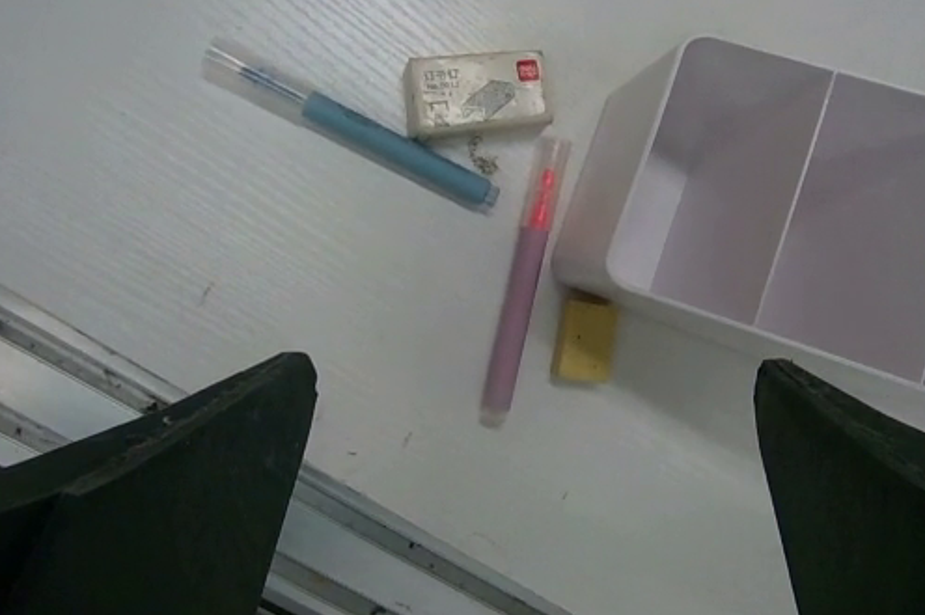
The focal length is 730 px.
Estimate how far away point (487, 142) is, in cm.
29.9
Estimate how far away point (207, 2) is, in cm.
26.8
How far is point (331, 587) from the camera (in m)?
0.291
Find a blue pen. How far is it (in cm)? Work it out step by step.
Pixel: (232, 66)
Opposite edges: (206, 52), (491, 204)
Size in pixels = sqrt((491 - 206)^2 + (204 - 52)^2) = 323 px
True size: about 11.9 cm
Depth = focal length * true size / size in pixels = 730 * 11.9 / 323 = 26.9 cm
